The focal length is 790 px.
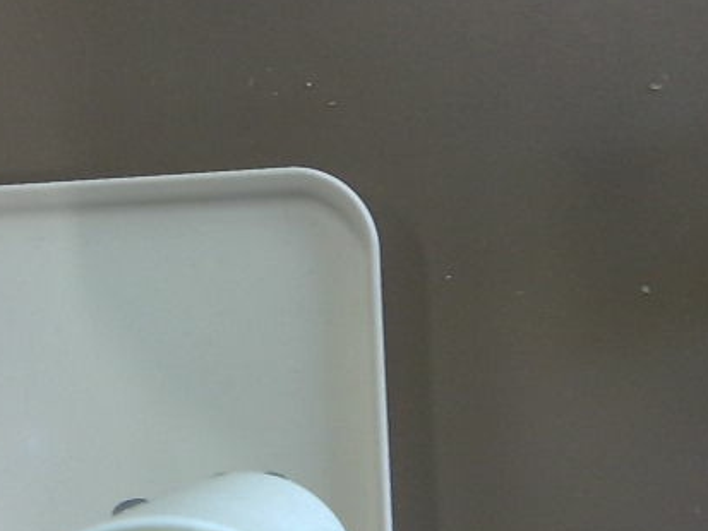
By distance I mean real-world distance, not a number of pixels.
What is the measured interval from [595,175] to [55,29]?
0.787ft

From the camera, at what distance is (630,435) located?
0.301m

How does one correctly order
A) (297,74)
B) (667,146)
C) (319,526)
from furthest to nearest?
(297,74) → (667,146) → (319,526)

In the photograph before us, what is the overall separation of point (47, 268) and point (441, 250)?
0.170 meters

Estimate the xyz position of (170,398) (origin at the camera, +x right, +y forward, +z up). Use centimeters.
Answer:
(-7.6, 32.7, -5.5)

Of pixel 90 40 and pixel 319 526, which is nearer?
pixel 319 526

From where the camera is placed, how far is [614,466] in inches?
11.85

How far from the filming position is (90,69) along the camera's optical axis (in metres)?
0.343

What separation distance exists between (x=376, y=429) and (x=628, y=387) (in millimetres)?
95

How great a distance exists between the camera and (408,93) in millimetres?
320

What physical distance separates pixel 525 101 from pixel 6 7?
0.235 m

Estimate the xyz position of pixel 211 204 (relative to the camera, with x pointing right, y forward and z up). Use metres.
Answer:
(-0.060, 0.329, 0.026)

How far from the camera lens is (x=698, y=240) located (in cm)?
30.0

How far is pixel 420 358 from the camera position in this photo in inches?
12.36

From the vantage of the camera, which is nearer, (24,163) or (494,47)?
(494,47)

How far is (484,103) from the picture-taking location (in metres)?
0.315

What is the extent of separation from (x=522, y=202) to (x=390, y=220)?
2.03 inches

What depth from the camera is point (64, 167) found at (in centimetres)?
34.2

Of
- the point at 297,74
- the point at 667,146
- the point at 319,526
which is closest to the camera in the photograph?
the point at 319,526

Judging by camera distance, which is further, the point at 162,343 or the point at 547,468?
the point at 162,343

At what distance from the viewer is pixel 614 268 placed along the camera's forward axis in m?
0.305

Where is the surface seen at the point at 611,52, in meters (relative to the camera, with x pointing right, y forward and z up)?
(0.098, 0.309, 0.082)

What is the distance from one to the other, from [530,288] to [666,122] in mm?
80
